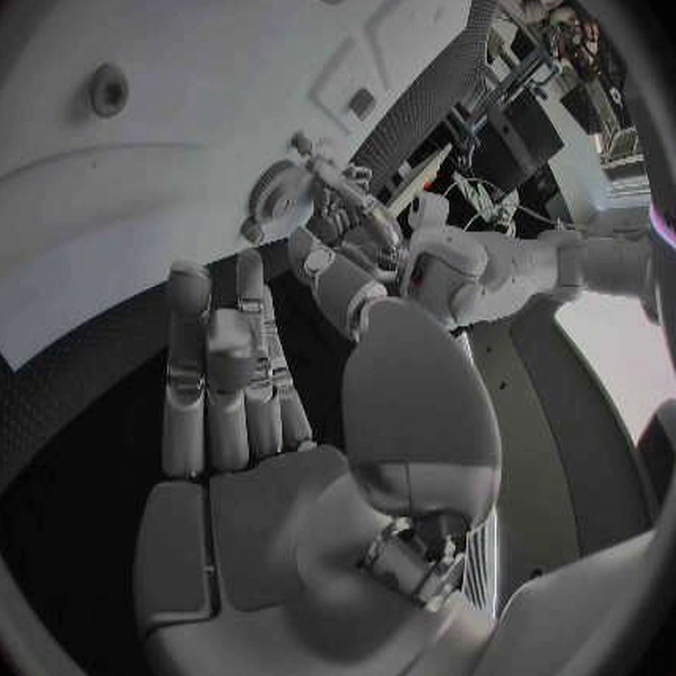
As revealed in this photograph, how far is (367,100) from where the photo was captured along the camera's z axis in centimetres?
15.8

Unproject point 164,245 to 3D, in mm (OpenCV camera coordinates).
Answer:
(-127, -54, 117)

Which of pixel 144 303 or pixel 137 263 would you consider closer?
pixel 137 263

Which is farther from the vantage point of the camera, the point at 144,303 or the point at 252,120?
the point at 144,303

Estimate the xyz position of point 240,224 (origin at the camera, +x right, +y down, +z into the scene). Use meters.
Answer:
(-0.097, -0.091, 0.187)

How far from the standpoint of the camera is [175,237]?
12.2 cm

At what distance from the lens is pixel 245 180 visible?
14.4cm

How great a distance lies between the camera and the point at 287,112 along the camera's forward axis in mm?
119

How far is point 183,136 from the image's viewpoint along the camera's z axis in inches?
2.79

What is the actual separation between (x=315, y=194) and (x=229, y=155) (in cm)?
17.9

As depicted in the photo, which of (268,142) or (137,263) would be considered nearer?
(137,263)

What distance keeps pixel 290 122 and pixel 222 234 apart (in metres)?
0.103

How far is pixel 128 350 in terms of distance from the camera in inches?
6.11

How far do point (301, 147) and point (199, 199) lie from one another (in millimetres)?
93

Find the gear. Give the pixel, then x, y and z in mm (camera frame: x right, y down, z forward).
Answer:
(279,193), at (-53, -108, 175)

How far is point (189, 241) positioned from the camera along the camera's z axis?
14.1cm

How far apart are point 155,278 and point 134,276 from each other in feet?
0.076

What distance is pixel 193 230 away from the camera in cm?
13.5
